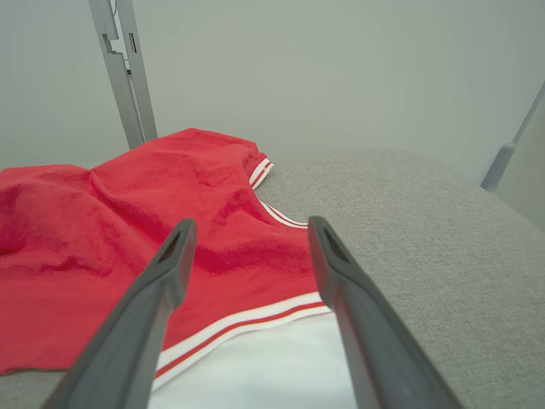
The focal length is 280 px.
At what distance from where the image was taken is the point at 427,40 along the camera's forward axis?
635mm

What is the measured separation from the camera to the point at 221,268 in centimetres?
21.5

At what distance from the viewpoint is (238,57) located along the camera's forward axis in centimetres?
58.8

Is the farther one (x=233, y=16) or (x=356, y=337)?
(x=233, y=16)

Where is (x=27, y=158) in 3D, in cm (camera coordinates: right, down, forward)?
(-60.7, -11.4, 62.0)

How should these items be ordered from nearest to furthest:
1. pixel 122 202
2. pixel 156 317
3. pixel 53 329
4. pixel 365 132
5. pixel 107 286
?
1. pixel 156 317
2. pixel 53 329
3. pixel 107 286
4. pixel 122 202
5. pixel 365 132

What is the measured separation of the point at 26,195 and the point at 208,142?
18.4 centimetres

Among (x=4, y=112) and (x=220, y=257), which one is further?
(x=4, y=112)

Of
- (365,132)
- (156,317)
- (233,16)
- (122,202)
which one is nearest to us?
(156,317)

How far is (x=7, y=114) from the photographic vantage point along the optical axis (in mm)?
558

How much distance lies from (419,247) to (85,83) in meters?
0.680

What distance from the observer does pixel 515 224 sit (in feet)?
1.042

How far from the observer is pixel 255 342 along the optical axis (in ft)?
0.559

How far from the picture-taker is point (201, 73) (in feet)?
1.940

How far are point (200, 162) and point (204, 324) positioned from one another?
157 millimetres

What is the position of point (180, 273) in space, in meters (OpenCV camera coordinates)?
(-0.028, 0.022, 0.084)

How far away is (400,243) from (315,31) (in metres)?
0.510

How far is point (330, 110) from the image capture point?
68.9cm

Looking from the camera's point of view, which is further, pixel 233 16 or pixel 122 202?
pixel 233 16

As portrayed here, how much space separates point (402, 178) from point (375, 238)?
0.141 metres

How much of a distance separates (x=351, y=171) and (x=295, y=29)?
37.8 cm

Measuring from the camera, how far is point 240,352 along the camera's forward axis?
6.49 inches

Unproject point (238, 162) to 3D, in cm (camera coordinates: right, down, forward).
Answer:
(-3.5, -4.3, 28.5)
